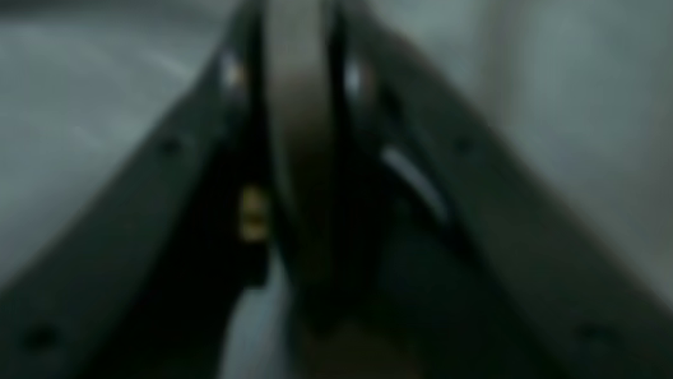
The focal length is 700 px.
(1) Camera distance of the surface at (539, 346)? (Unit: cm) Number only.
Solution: 6.0
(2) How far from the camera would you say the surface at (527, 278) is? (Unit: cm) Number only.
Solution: 6.5
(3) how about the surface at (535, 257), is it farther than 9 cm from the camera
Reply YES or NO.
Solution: NO
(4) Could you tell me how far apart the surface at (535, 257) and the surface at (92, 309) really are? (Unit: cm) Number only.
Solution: 4.0
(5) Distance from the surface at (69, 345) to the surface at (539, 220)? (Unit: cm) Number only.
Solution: 4.5
